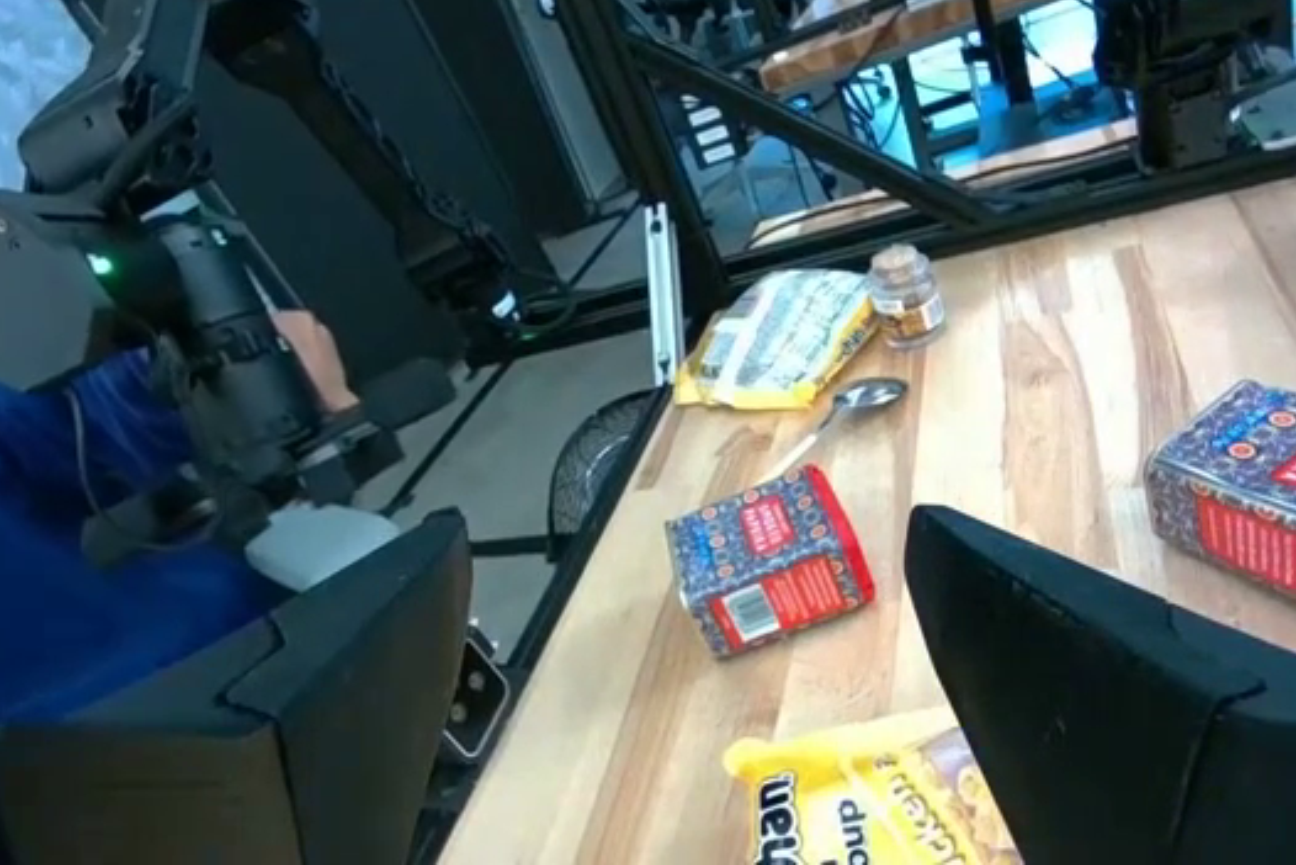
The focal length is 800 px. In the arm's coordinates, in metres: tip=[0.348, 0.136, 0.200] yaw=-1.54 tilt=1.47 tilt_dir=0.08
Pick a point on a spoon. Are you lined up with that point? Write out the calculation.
Spoon: pixel (868, 395)
Where the gripper would land if it went straight down: below the picture
Offset right in the picture ≈ 0.058 m
Offset up in the picture ≈ 0.356 m
Picture right, in the arm's axes = (cos(yaw), sin(yaw)) = (cos(-1.54), sin(-1.54)) = (0.031, -1.000)
Picture up, in the arm's axes = (-sin(yaw), cos(yaw)) = (1.000, 0.031)
Move = offset right × picture right + offset up × picture up = 0.058 × (0.031, -1.000) + 0.356 × (1.000, 0.031) = (0.358, -0.047) m
New position = tip + move = (0.348, 0.136) + (0.358, -0.047) = (0.706, 0.089) m
Length of the move = √(0.358² + (-0.047)²) = 0.361 m
Lined up (within 0.02 m)? 0.361 ≥ 0.02, so no
